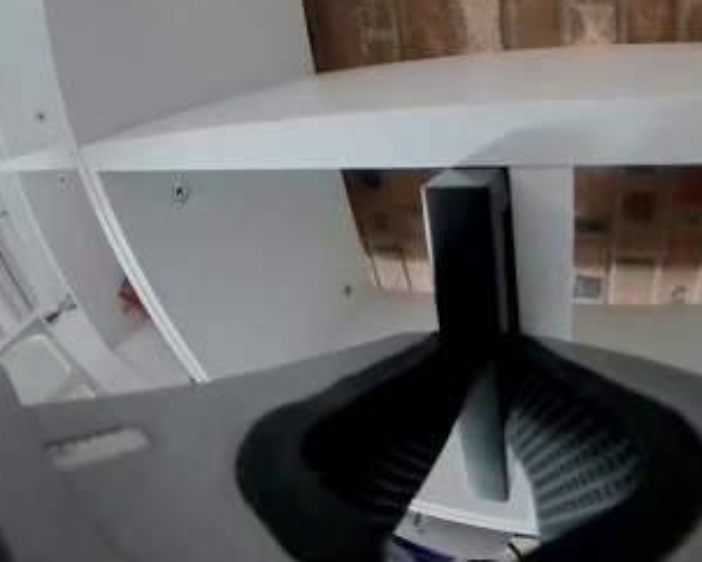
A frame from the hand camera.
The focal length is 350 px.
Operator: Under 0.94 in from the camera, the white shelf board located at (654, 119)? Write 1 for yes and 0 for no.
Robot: 0
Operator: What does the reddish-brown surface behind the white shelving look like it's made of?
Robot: Brick, or a brick-patterned covering
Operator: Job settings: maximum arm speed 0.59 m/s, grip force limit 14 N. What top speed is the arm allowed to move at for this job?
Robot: 0.59 m/s
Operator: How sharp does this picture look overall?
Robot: Rather soft and slightly blurry
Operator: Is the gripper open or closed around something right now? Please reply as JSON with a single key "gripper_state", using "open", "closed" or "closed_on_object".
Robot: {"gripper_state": "closed_on_object"}
